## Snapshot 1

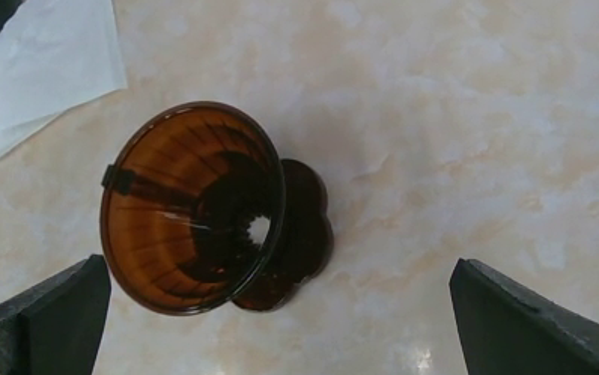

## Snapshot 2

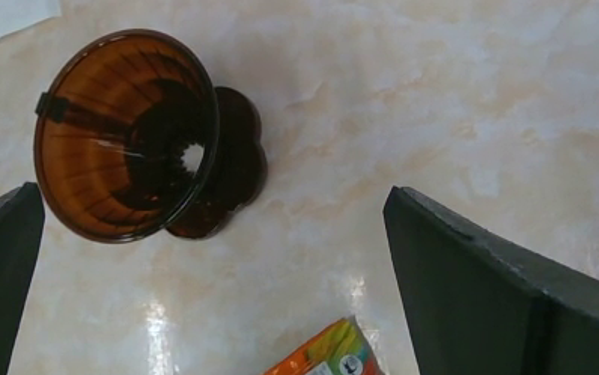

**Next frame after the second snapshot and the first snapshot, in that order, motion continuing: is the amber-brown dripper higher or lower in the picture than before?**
lower

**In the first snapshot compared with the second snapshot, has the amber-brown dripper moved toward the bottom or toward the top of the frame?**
toward the bottom

